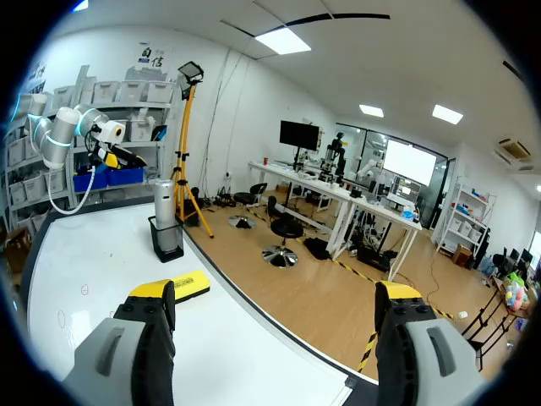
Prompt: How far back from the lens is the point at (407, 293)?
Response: 0.066 m.

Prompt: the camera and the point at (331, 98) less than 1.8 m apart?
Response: No.

